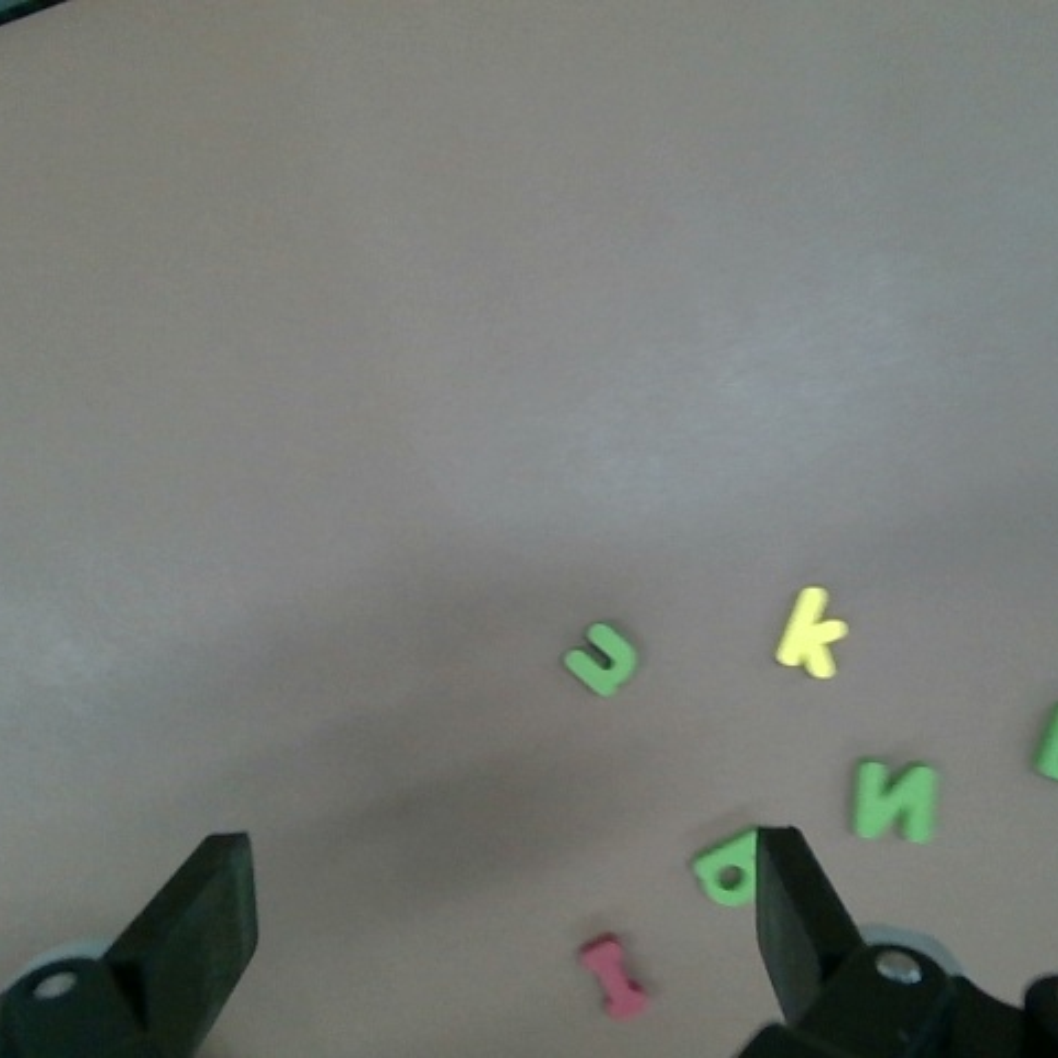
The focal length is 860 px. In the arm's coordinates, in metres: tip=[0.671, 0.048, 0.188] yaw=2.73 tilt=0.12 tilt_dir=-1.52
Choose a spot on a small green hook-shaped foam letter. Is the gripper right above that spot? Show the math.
Small green hook-shaped foam letter: at (609, 671)
Where the gripper would land: (556, 671)
Offset right in the picture: about 0.022 m
Offset up in the picture: about 0.001 m
Picture right, in the arm's axes = (cos(yaw), sin(yaw)) = (cos(2.73), sin(2.73)) = (-0.916, 0.400)
Picture up, in the arm's axes = (-sin(yaw), cos(yaw)) = (-0.400, -0.916)
Move = offset right * picture right + offset up * picture up = 0.022 * (-0.916, 0.400) + 0.001 * (-0.400, -0.916) = (-0.021, 0.008) m
New position = tip + move = (0.671, 0.048) + (-0.021, 0.008) = (0.650, 0.056) m
Length of the move = sqrt((-0.021)^2 + 0.008^2) = 0.022 m
Lined up (within 0.02 m)? 0.022 >= 0.02, so no
